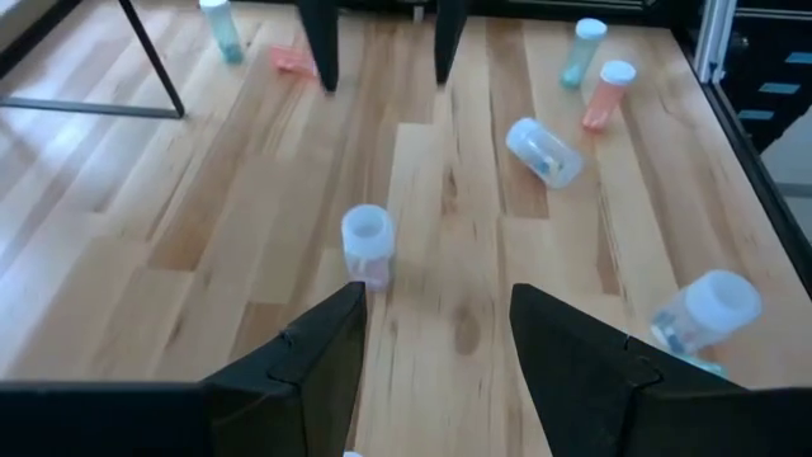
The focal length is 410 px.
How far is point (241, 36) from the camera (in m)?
0.463
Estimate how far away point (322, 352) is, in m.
0.068
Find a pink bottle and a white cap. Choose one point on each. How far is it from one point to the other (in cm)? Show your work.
Pink bottle: at (618, 74), depth ≈ 34.1 cm
White cap: at (723, 298), depth ≈ 22.7 cm
Gap in the image plane ≈ 16.9 cm
Depth gap = 34.1 − 22.7 = 11.4 cm
Distance = √(gap in the image plane² + depth gap²) = √(16.9² + 11.4²) = 20.4 cm
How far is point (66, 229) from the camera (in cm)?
31.3
